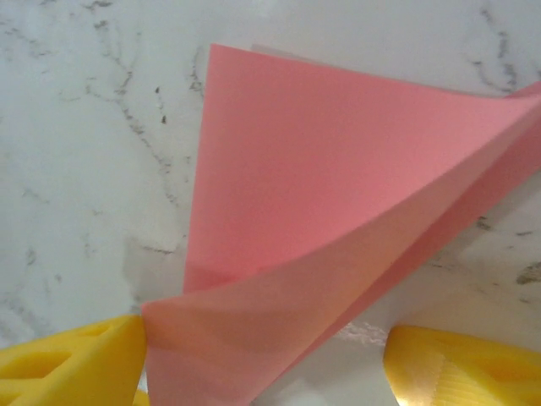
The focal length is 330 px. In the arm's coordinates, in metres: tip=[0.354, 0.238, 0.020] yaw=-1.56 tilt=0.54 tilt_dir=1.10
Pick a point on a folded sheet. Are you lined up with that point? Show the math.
Folded sheet: at (287, 194)
Going straight down, the gripper lands at: (279, 327)
Gap right in the picture ~ 0.000 m
Gap up in the picture ~ 0.039 m
Picture right, in the arm's axes = (cos(yaw), sin(yaw)) = (cos(-1.56), sin(-1.56)) = (0.011, -1.000)
Picture up, in the arm's axes = (-sin(yaw), cos(yaw)) = (1.000, 0.011)
Move = gap right * picture right + gap up * picture up = 0.000 * (0.011, -1.000) + 0.039 * (1.000, 0.011) = (0.039, 0.000) m
Goal = tip + move = (0.354, 0.238) + (0.039, 0.000) = (0.393, 0.238) m
Length of the move = sqrt(0.039**2 + 0.000**2) = 0.039 m
Lined up (within 0.02 m)? 0.039 >= 0.02, so no
